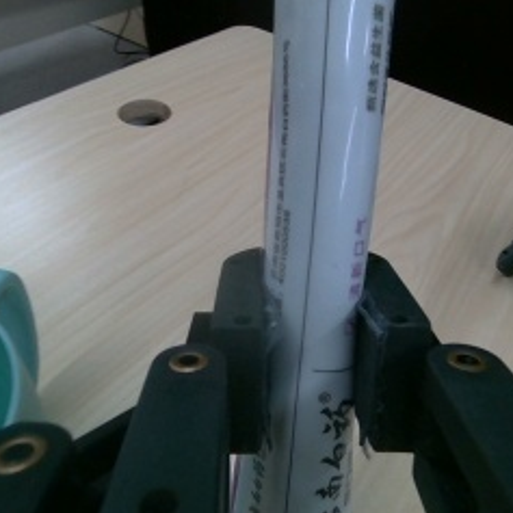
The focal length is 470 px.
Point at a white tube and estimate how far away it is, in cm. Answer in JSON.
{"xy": [332, 31], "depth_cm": 7.3}
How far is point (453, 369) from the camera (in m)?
0.070
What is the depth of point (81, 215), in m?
0.339
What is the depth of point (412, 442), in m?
0.080
